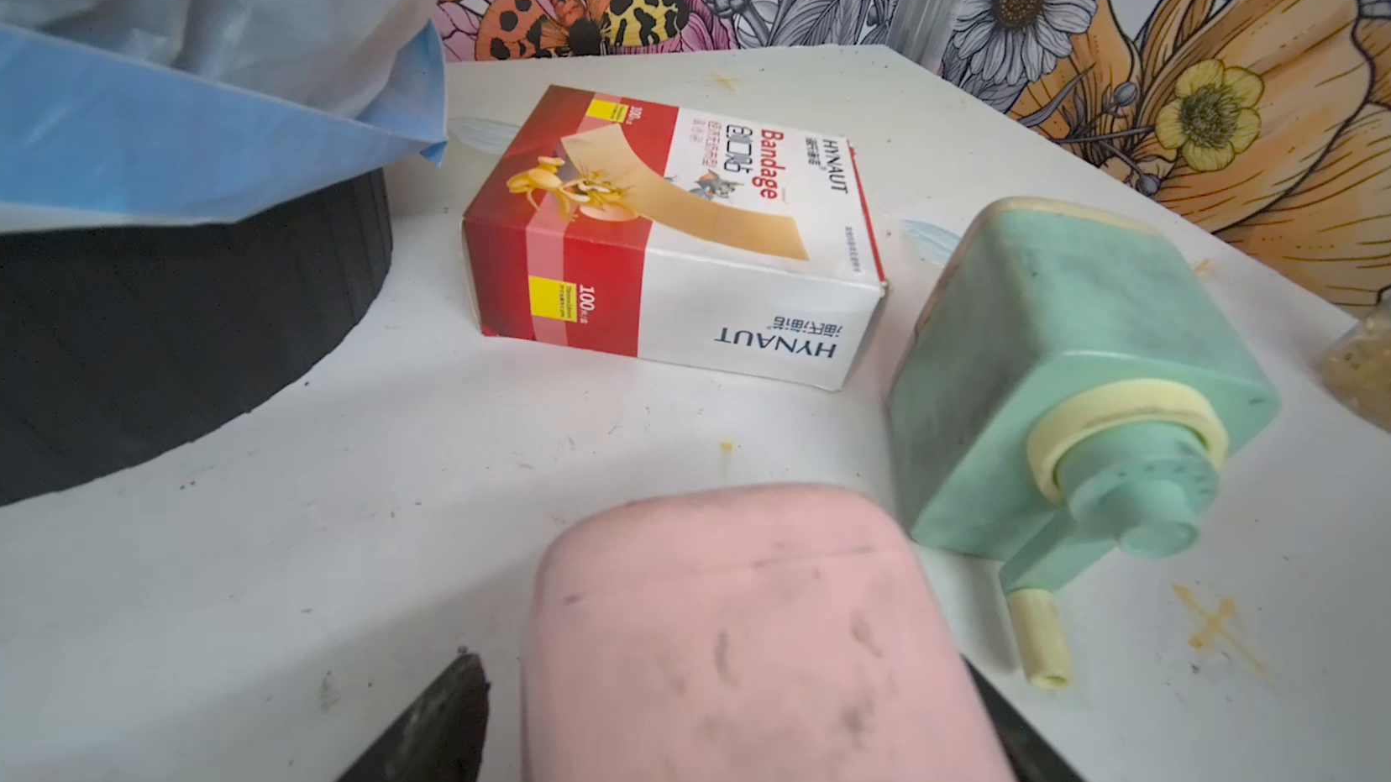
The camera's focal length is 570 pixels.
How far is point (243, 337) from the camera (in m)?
0.153
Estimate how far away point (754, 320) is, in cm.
18.5
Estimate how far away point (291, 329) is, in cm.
16.5
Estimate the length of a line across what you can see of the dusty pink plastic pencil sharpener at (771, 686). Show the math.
Actual size ≈ 5.1 cm
Edge pixels: (522, 686), (972, 686)
Size in the image = 972 - 522 = 450 px
